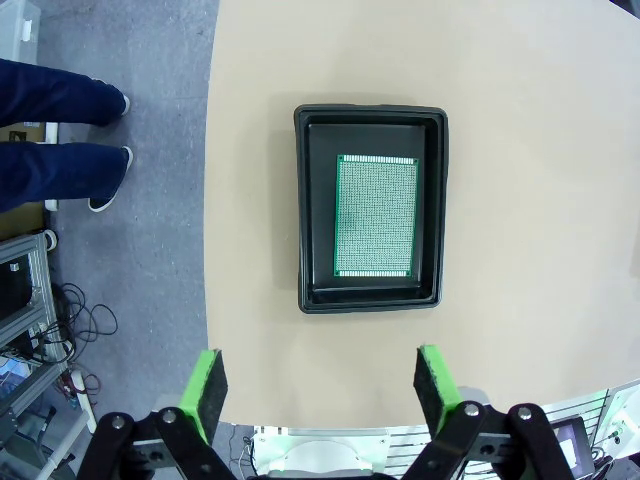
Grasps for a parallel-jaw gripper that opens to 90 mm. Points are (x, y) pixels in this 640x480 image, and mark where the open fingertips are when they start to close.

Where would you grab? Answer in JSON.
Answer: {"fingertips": [[286, 218], [323, 215]]}

